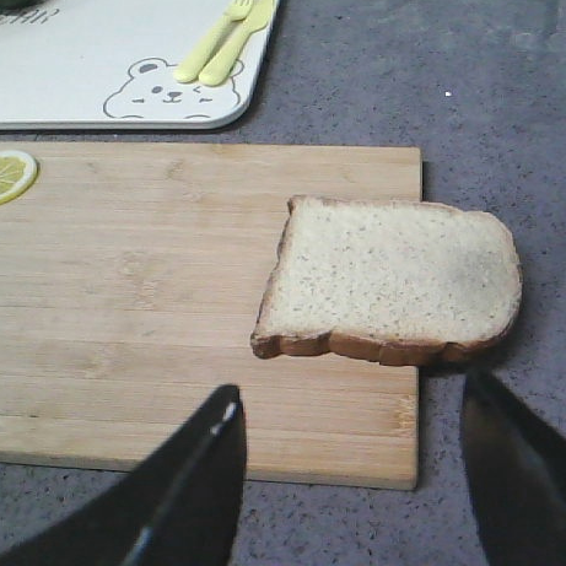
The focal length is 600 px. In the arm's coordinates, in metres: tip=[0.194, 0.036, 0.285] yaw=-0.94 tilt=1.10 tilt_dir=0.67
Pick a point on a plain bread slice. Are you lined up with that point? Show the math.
Plain bread slice: pixel (389, 280)
Going straight down, the gripper lands: below the picture
Gap right in the picture ~ 0.007 m
Gap up in the picture ~ 0.161 m
Picture right, in the arm's axes = (cos(yaw), sin(yaw)) = (cos(-0.94), sin(-0.94)) = (0.590, -0.808)
Picture up, in the arm's axes = (-sin(yaw), cos(yaw)) = (0.808, 0.590)
Move = gap right * picture right + gap up * picture up = 0.007 * (0.590, -0.808) + 0.161 * (0.808, 0.590) = (0.134, 0.089) m
Target = tip + move = (0.194, 0.036) + (0.134, 0.089) = (0.328, 0.125) m
Distance to move = sqrt(0.134**2 + 0.089**2) = 0.161 m
Lined up (within 0.02 m)? 0.161 >= 0.02, so no
